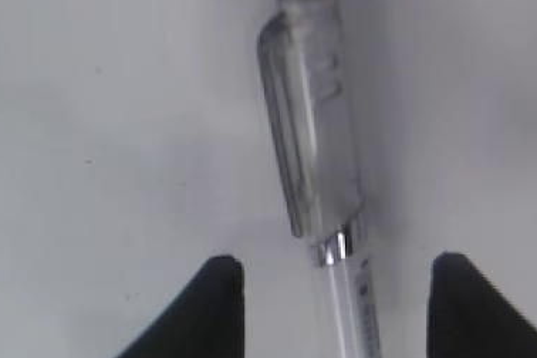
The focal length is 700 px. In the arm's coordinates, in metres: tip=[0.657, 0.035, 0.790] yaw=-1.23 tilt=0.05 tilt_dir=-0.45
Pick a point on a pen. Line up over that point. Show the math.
Pen: at (301, 41)
Where the gripper would land: (332, 265)
Offset right in the image ~ -0.006 m
Offset up in the image ~ 0.043 m
Image right, in the arm's axes = (cos(yaw), sin(yaw)) = (cos(-1.23), sin(-1.23)) = (0.334, -0.942)
Image up, in the arm's axes = (-sin(yaw), cos(yaw)) = (0.942, 0.334)
Move = offset right * image right + offset up * image up = -0.006 * (0.334, -0.942) + 0.043 * (0.942, 0.334) = (0.039, 0.020) m
New position = tip + move = (0.657, 0.035) + (0.039, 0.020) = (0.696, 0.055) m
Length of the move = sqrt(0.039**2 + 0.020**2) = 0.044 m
Lined up already (within 0.02 m)? 0.044 >= 0.02, so no
